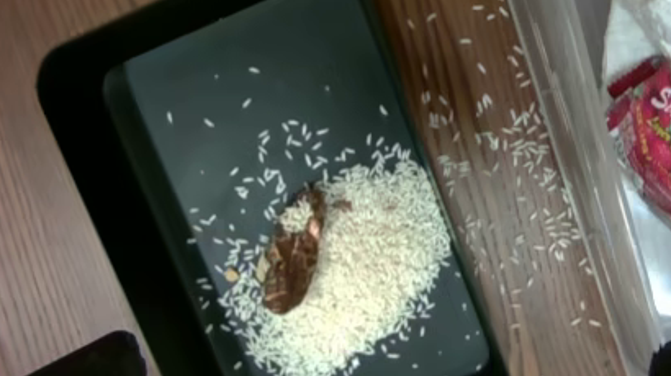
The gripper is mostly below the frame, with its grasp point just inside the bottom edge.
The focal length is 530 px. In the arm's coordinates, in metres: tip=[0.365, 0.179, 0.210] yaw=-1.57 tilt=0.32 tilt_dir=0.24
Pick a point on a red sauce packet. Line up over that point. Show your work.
Red sauce packet: pixel (653, 131)
Spot straight below the gripper: (427, 182)
Error right in the image ≈ 0.112 m
Error up in the image ≈ 0.033 m
Image right, in the arm's axes = (cos(yaw), sin(yaw)) = (cos(-1.57), sin(-1.57)) = (0.001, -1.000)
Image up, in the arm's axes = (-sin(yaw), cos(yaw)) = (1.000, 0.001)
Move = error right × image right + error up × image up = 0.112 × (0.001, -1.000) + 0.033 × (1.000, 0.001) = (0.033, -0.112) m
Goal = tip + move = (0.365, 0.179) + (0.033, -0.112) = (0.398, 0.067) m
Distance to move = √(0.033² + (-0.112)²) = 0.117 m
Lined up before moving (within 0.02 m)? 0.117 ≥ 0.02, so no
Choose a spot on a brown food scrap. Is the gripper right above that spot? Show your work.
Brown food scrap: pixel (293, 246)
Spot straight below the gripper: (427, 182)
Error right in the image ≈ -0.073 m
Error up in the image ≈ -0.035 m
Image right, in the arm's axes = (cos(yaw), sin(yaw)) = (cos(-1.57), sin(-1.57)) = (0.001, -1.000)
Image up, in the arm's axes = (-sin(yaw), cos(yaw)) = (1.000, 0.001)
Move = error right × image right + error up × image up = -0.073 × (0.001, -1.000) + (-0.035) × (1.000, 0.001) = (-0.035, 0.073) m
Goal = tip + move = (0.365, 0.179) + (-0.035, 0.073) = (0.330, 0.252) m
Distance to move = √((-0.035)² + 0.073²) = 0.081 m
Lined up (within 0.02 m)? 0.081 ≥ 0.02, so no
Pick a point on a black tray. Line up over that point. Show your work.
Black tray: pixel (279, 18)
Spot straight below the gripper: (427, 182)
Error right in the image ≈ -0.085 m
Error up in the image ≈ 0.091 m
Image right, in the arm's axes = (cos(yaw), sin(yaw)) = (cos(-1.57), sin(-1.57)) = (0.001, -1.000)
Image up, in the arm's axes = (-sin(yaw), cos(yaw)) = (1.000, 0.001)
Move = error right × image right + error up × image up = -0.085 × (0.001, -1.000) + 0.091 × (1.000, 0.001) = (0.091, 0.085) m
Goal = tip + move = (0.365, 0.179) + (0.091, 0.085) = (0.456, 0.264) m
Distance to move = √(0.091² + 0.085²) = 0.125 m
Lined up before moving (within 0.02 m)? 0.125 ≥ 0.02, so no
